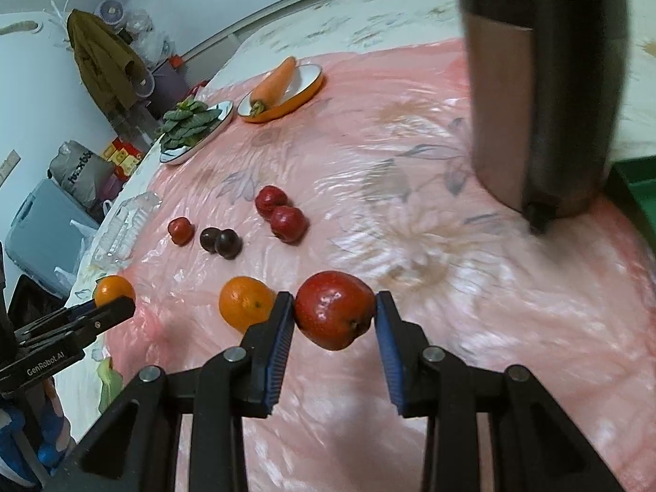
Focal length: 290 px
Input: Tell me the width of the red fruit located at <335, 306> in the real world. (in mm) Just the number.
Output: 31
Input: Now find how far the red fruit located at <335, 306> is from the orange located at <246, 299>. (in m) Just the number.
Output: 0.124
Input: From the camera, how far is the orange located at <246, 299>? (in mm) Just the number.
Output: 206
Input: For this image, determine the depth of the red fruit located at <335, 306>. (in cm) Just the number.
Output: 10.4
